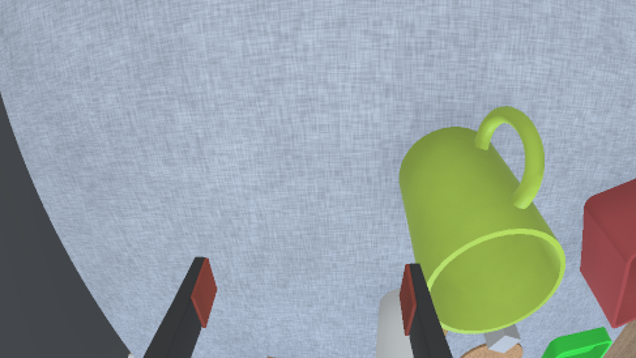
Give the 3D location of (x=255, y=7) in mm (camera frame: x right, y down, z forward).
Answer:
(-40, -107, 215)

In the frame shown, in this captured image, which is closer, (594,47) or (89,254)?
(594,47)

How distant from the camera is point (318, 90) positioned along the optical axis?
9.50 inches

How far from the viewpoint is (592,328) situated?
1.194 feet

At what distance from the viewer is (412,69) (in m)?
0.229

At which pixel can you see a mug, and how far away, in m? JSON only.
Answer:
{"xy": [473, 211], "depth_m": 0.168}

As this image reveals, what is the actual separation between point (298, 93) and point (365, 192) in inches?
3.54

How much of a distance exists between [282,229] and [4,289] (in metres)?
0.370

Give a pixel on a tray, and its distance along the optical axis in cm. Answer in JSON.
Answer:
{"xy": [577, 357], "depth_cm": 38.6}

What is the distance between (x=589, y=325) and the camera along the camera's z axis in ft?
1.183

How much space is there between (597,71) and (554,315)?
0.923 ft

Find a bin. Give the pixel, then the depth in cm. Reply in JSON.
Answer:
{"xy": [627, 234], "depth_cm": 21.6}

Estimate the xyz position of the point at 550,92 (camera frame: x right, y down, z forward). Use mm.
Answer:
(164, -63, 225)

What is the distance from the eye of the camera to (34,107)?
0.259 m

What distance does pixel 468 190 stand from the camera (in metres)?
0.182

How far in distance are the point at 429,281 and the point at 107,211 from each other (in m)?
0.286

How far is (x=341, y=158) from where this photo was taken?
0.266 metres

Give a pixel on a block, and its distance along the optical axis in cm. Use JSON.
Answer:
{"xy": [502, 339], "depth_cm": 32.9}

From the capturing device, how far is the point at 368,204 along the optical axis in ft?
0.933
